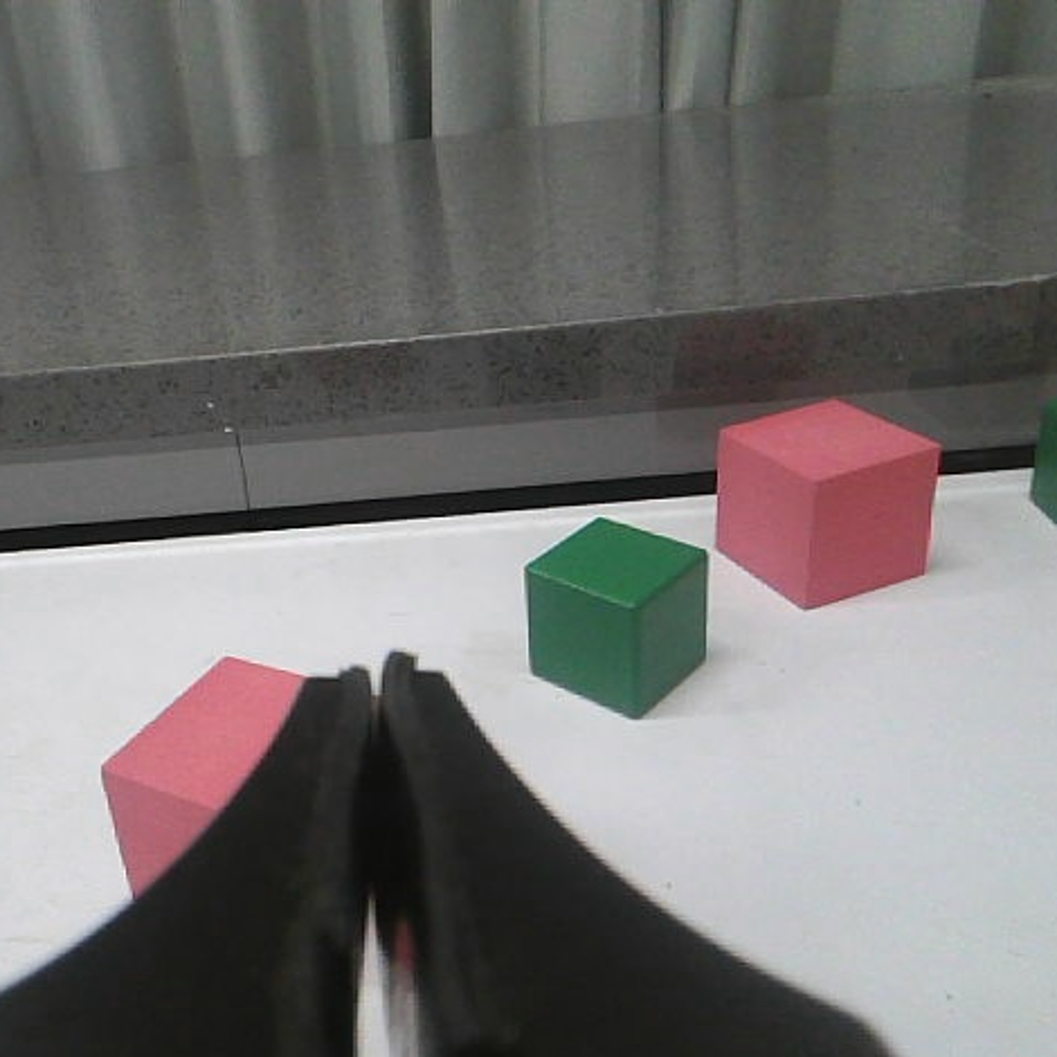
In reality, the green cube at (x=619, y=590) is six centimetres wide.
